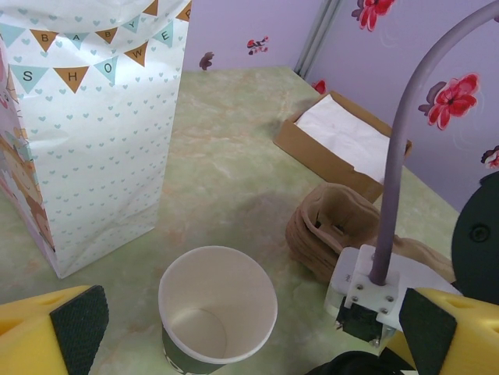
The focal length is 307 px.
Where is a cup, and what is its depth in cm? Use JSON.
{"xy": [218, 309], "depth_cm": 31.4}
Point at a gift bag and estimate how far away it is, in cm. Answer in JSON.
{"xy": [93, 140], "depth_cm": 21.3}
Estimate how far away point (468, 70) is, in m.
0.586
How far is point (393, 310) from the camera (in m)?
0.157
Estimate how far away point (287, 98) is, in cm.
70.4
